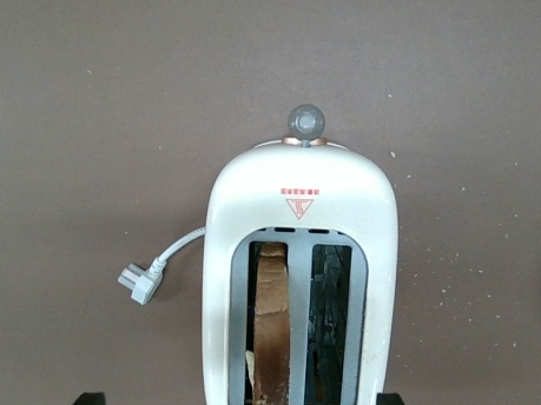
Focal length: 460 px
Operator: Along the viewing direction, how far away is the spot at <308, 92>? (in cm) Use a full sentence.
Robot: The spot at <308, 92> has a depth from the camera of 43.6 centimeters.
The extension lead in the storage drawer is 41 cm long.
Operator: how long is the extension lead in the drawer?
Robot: 41 cm
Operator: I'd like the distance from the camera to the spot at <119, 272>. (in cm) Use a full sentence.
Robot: The distance between the lens and the spot at <119, 272> is 46.8 centimeters.
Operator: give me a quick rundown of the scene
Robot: A white two-slot toaster is seen from above, with a slice of bread in its left slot. A round grey knob sticks out at its far end. Small crumbs are scattered to the right of it.
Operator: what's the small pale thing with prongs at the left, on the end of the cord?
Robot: a power plug
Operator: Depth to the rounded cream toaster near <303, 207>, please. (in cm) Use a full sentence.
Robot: The rounded cream toaster near <303, 207> lies at roughly 28.6 centimeters from the camera.
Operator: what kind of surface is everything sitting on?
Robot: It's a plain, flat grey-brown surface.
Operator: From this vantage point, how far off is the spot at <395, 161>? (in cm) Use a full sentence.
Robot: The range from the camera to the spot at <395, 161> is 44.1 centimeters.
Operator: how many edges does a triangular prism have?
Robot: nine
